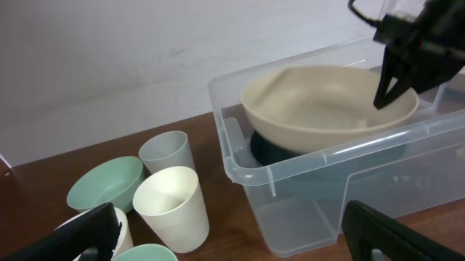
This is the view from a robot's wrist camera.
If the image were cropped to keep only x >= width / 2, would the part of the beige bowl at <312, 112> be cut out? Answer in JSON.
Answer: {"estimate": "no"}
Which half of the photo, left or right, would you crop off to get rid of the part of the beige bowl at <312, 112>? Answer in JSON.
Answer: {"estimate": "right"}
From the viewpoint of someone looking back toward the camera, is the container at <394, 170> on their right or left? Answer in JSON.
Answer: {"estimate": "left"}
